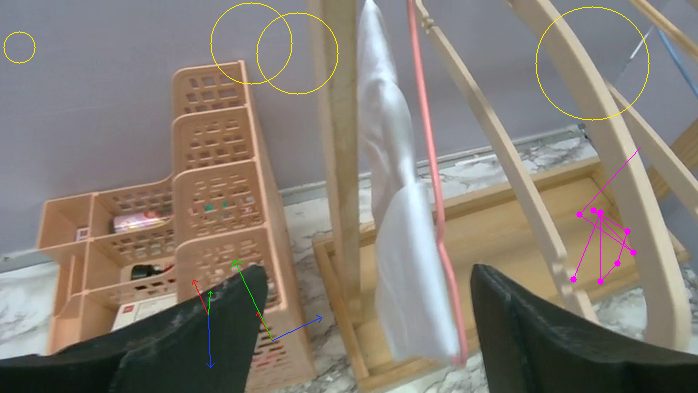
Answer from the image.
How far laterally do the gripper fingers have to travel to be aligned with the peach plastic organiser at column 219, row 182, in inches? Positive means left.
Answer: 6.5
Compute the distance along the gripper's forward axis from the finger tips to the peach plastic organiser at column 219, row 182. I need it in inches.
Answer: 8.3
